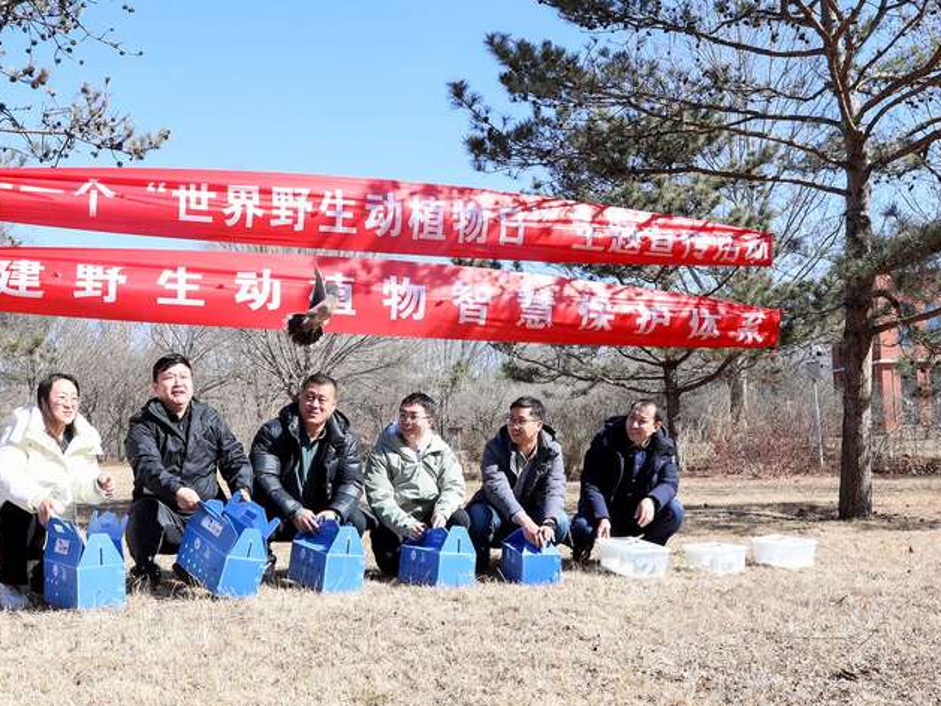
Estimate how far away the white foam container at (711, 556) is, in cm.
530.1
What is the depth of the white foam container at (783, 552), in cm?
554.3
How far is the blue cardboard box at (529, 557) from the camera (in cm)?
487.9
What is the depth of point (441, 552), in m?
4.809
